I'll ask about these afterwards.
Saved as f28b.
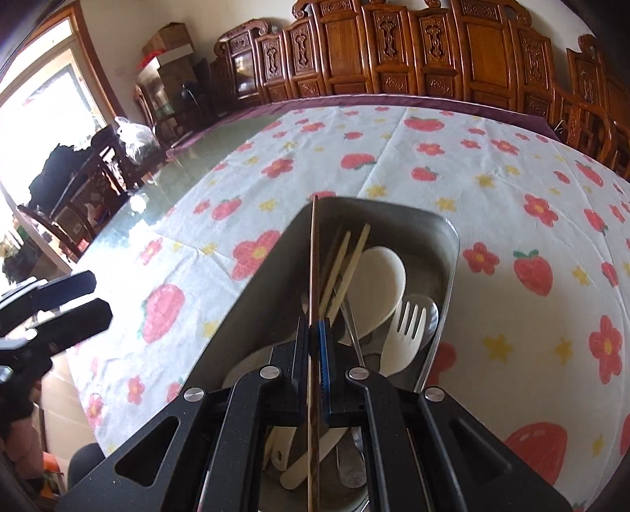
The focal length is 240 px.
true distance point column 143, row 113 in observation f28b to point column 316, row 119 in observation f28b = 69.7 inches
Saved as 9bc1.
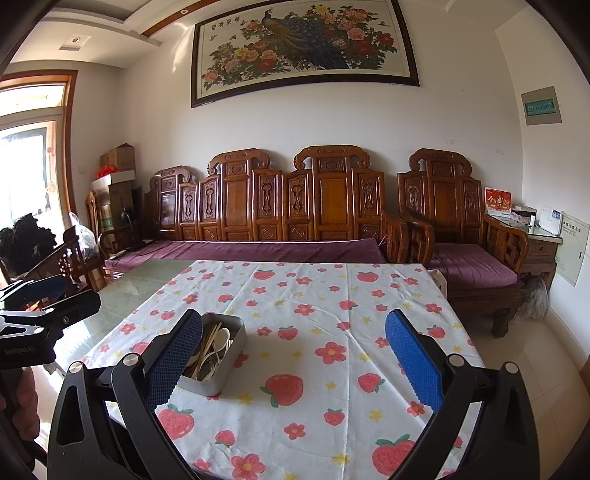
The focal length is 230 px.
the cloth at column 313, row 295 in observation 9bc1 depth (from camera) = 27.4 inches
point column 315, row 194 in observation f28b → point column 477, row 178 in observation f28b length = 8.4 inches
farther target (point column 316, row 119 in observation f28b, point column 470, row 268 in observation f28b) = point column 316, row 119 in observation f28b
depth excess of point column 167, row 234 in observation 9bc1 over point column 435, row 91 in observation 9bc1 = 27.4 inches
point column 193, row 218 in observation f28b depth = 13.5 inches
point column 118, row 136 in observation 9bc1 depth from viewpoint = 69.4 inches
